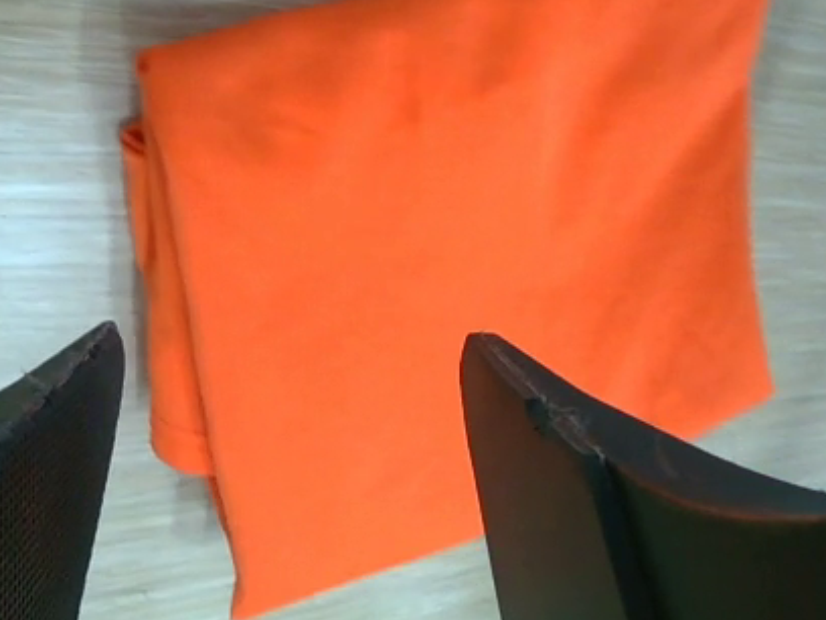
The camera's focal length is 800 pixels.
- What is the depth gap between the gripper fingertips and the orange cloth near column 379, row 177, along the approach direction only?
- 9.4 cm
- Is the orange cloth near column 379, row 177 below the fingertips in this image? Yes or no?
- No
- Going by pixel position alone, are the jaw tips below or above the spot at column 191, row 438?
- Above
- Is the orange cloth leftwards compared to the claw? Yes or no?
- No
